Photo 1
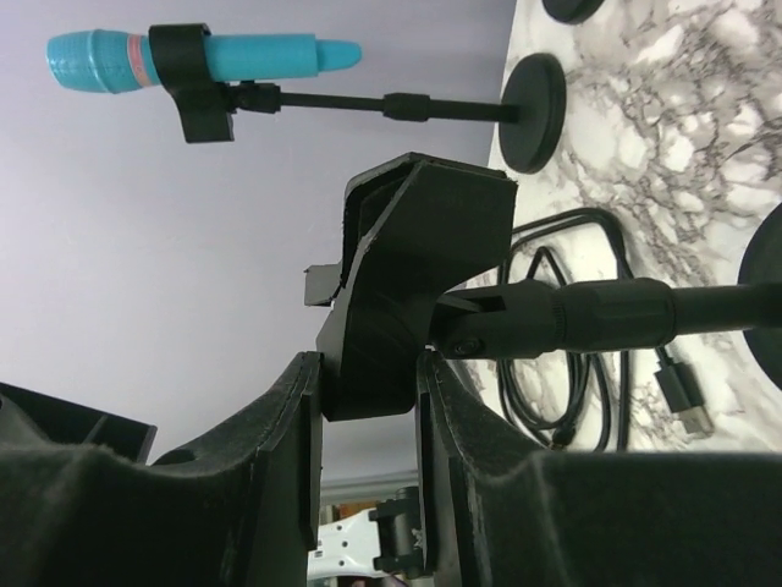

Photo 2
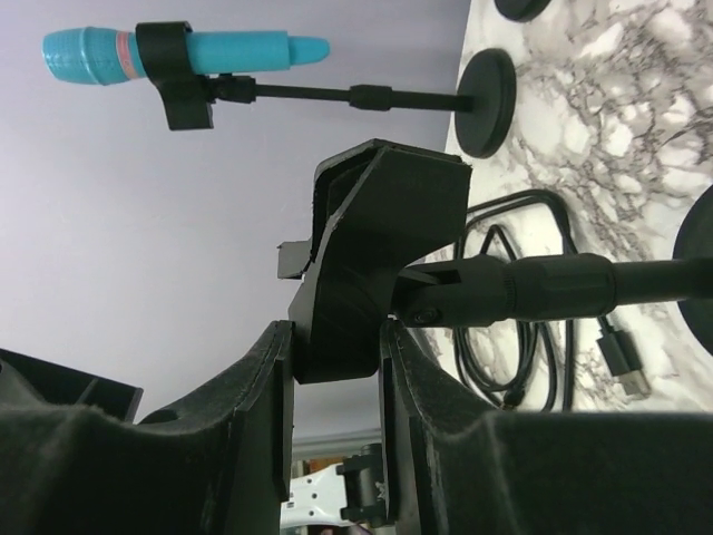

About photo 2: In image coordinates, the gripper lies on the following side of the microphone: right.
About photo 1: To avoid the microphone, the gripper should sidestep right.
